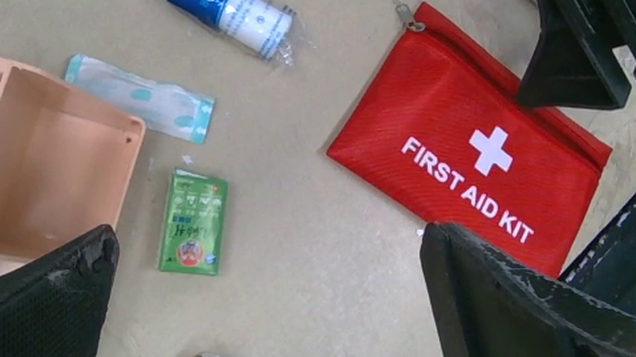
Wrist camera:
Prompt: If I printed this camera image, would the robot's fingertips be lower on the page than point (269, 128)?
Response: Yes.

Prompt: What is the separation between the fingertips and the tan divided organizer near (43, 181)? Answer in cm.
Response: Approximately 22.7 cm.

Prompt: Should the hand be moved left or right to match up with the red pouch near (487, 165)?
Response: Hmm, right.

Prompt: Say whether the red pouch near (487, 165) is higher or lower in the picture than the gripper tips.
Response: In the picture, the red pouch near (487, 165) appears higher than the gripper tips.

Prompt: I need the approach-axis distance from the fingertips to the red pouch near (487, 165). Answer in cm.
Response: Looks like 17.4 cm.

